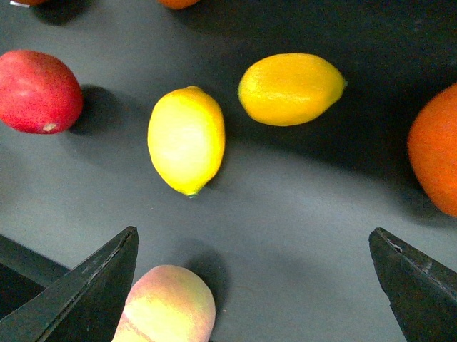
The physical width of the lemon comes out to 6.3 cm.
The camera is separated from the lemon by 21.9 cm.
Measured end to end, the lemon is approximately 8.9 cm.
